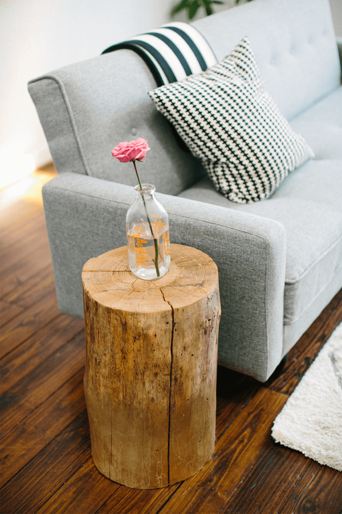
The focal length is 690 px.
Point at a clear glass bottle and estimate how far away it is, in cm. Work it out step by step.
Position in the image: (147, 235)
Edges: (144, 184), (150, 279)
Size in the image = √((150 − 144)² + (279 − 184)²) = 95 px
Physical size ≈ 20.2 cm
Distance = focal length × physical size / size in the image = 690 × 20.2 / 95 = 146.7 cm
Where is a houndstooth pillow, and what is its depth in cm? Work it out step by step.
Position in the image: (233, 127)
Edges: (195, 76), (278, 185)
Size in the image = √((278 − 195)² + (185 − 76)²) = 137 px
Physical size ≈ 37.3 cm
Distance = focal length × physical size / size in the image = 690 × 37.3 / 137 = 187.9 cm
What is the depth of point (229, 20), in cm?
230.8
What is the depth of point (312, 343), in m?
1.956
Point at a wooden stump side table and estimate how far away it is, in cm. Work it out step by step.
Position in the image: (152, 366)
Edges: (149, 487), (172, 244)
Size in the image = √((172 − 149)² + (487 − 244)²) = 244 px
Physical size ≈ 51.6 cm
Distance = focal length × physical size / size in the image = 690 × 51.6 / 244 = 145.9 cm
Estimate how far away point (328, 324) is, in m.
2.024
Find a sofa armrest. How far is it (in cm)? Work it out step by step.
Position in the image: (195, 227)
Edges: (43, 198), (283, 307)
Size in the image = √((283 − 43)² + (307 − 198)²) = 264 px
Physical size ≈ 62.9 cm
Distance = focal length × physical size / size in the image = 690 × 62.9 / 264 = 164.4 cm
